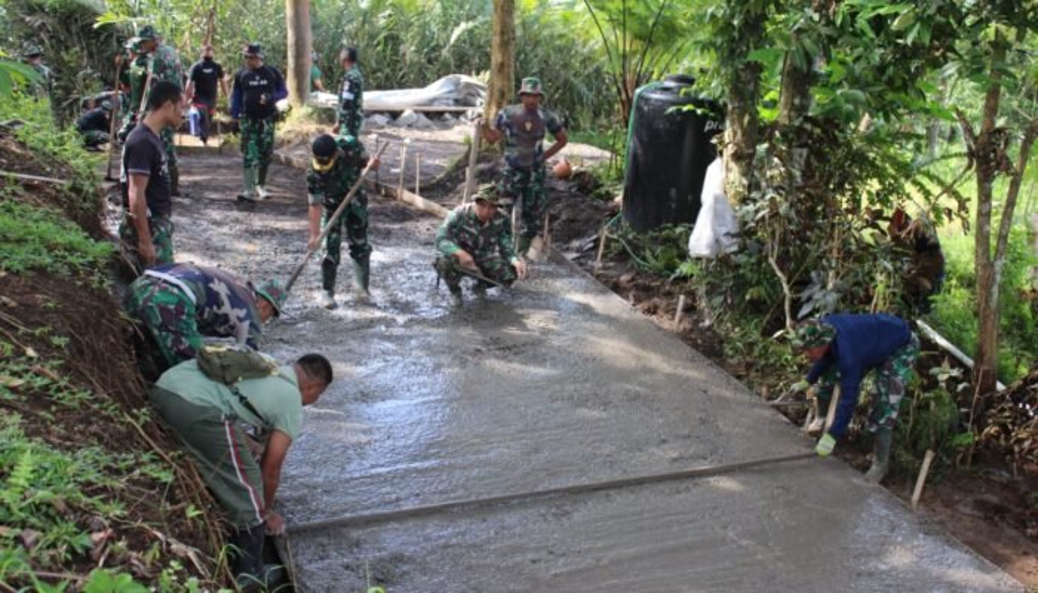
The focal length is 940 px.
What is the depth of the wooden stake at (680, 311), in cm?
733.8
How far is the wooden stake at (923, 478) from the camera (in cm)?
515.6
